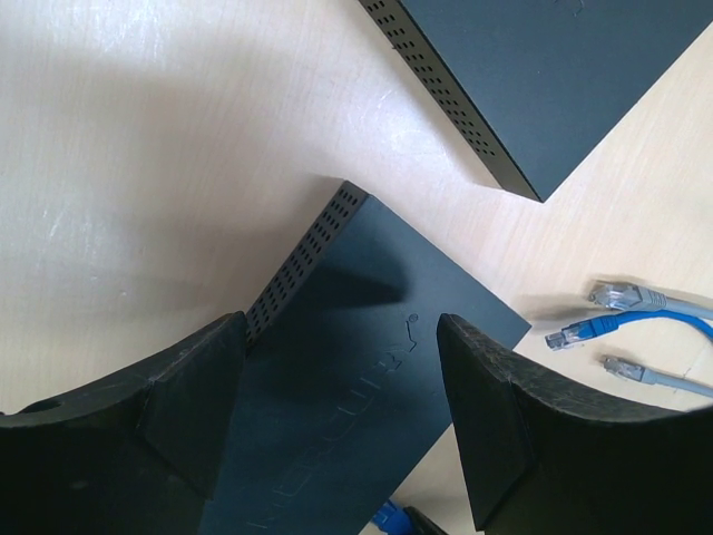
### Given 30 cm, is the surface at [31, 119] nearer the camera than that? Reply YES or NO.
YES

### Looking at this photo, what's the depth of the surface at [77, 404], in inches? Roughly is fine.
Approx. 3 in

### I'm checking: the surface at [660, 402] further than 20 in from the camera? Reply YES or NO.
NO

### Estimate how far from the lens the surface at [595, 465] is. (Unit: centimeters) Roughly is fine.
Approx. 5 cm

